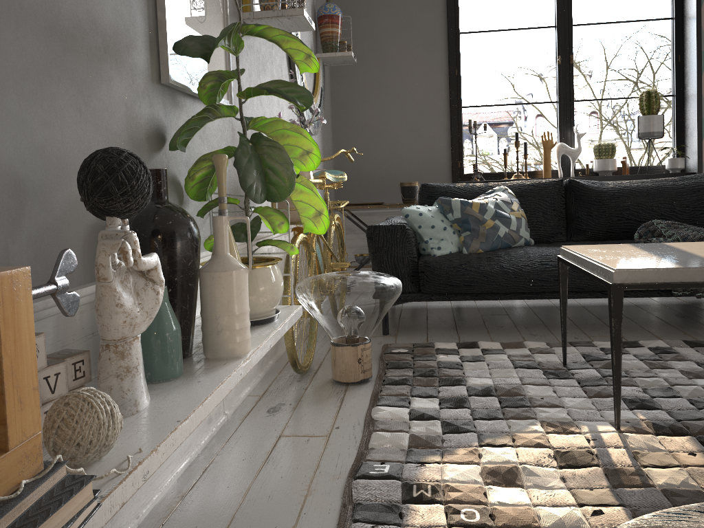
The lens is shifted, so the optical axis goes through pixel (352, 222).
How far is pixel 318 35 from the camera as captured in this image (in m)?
4.43

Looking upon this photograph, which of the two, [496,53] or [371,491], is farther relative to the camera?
[496,53]

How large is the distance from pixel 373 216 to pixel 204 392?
3684 mm

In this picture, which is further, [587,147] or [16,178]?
[587,147]

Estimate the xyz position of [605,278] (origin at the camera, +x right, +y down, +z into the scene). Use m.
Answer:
(0.78, 0.17, 1.88)

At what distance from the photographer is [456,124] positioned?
490cm

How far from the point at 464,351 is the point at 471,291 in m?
0.41

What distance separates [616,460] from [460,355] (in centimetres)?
112

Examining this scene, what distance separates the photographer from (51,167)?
1199mm

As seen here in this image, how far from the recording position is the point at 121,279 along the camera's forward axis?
1.08 m

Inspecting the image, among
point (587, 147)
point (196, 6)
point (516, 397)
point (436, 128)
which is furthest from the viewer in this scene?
point (587, 147)

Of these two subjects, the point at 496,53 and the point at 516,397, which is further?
the point at 496,53

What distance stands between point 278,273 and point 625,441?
1.11 metres

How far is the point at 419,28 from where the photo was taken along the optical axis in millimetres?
4701

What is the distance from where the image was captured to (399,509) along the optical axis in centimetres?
144

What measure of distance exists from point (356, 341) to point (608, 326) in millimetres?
1544

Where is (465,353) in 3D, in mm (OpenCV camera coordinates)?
(507, 589, 2729)

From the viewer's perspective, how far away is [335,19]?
4.22m

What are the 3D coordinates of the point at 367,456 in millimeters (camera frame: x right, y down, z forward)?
(44, 665, 1730)

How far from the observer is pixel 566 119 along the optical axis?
4802 mm

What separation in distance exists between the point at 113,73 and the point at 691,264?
67.0 inches

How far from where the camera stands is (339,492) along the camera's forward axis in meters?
1.56

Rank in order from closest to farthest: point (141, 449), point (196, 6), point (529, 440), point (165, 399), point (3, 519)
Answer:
point (3, 519)
point (141, 449)
point (165, 399)
point (529, 440)
point (196, 6)
